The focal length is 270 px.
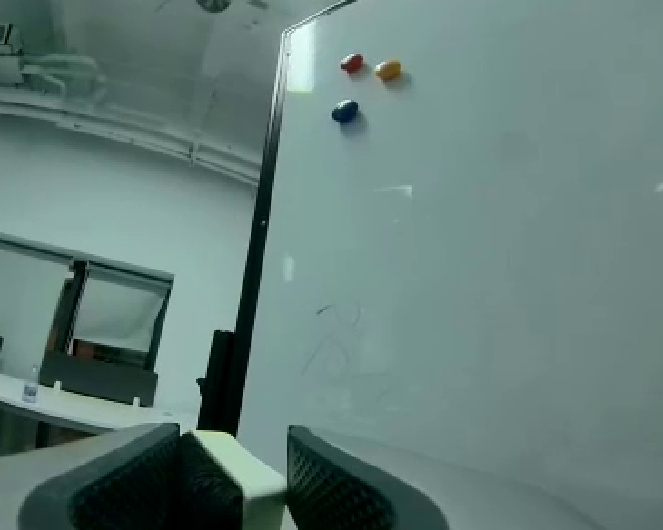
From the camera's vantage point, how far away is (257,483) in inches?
2.88

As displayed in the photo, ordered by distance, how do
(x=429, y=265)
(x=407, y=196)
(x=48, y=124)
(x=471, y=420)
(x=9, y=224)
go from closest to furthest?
(x=471, y=420) < (x=429, y=265) < (x=407, y=196) < (x=9, y=224) < (x=48, y=124)

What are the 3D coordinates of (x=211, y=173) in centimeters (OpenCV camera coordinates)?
(-103.6, -86.4, 228.3)

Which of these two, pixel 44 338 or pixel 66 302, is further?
pixel 66 302

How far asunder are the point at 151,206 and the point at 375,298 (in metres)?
2.288

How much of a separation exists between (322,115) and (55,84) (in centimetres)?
265.2

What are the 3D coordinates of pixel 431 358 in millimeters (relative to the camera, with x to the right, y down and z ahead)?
(64, 56, 170)

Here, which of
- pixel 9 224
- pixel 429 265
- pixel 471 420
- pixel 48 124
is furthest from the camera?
pixel 48 124

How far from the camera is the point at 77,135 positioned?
1.609 m

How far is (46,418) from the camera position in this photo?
68.9 centimetres

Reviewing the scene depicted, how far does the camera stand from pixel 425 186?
8.67 inches

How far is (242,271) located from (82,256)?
1.315m

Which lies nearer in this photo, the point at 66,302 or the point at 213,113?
the point at 66,302

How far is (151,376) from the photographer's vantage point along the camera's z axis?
1483mm

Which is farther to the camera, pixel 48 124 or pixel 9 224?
pixel 48 124

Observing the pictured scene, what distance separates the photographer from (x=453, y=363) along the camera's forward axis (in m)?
0.164

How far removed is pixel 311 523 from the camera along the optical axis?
68 mm

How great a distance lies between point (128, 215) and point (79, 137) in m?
0.928

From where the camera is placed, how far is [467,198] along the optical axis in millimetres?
203

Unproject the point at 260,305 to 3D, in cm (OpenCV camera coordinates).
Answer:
(-6.2, 3.7, 24.0)

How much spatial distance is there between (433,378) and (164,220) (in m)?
2.283

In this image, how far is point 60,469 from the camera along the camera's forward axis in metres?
0.031

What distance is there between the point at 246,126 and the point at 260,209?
2.633 metres
